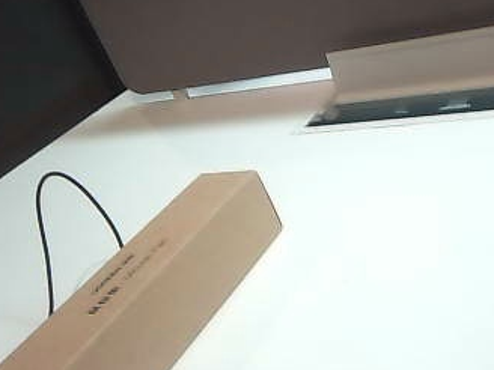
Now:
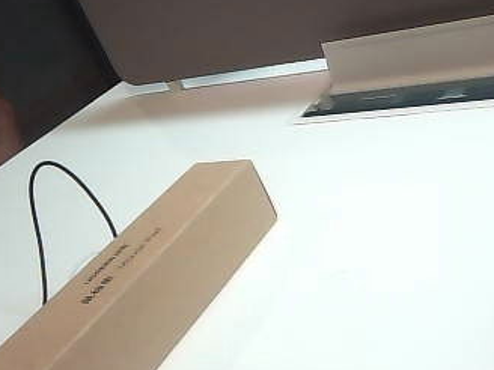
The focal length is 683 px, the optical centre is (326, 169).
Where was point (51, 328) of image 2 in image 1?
[58, 339]
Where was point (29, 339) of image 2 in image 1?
[36, 349]
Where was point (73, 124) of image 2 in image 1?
[78, 132]
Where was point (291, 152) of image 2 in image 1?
[295, 162]
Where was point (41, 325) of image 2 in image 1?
[48, 336]
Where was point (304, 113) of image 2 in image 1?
[310, 123]
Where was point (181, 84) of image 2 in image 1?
[186, 93]
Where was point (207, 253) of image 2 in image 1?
[212, 264]
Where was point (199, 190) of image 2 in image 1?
[205, 201]
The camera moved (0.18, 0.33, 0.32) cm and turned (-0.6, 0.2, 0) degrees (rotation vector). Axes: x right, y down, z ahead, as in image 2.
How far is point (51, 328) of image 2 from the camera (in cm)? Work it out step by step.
In image 1: (58, 339)
Lens distortion: small
Corrected for the turn = (58, 339) rotated by (0.6, -0.2, 0) degrees = (56, 332)
Parallax in x = 56 - 51 = 5 px, too small to triangulate
Depth ~ 46.1 cm
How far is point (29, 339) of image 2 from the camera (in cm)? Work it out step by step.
In image 1: (36, 349)
Lens distortion: small
Corrected for the turn = (36, 349) rotated by (0.6, -0.2, 0) degrees = (34, 342)
Parallax in x = 34 - 29 = 5 px, too small to triangulate
Depth ~ 45.9 cm
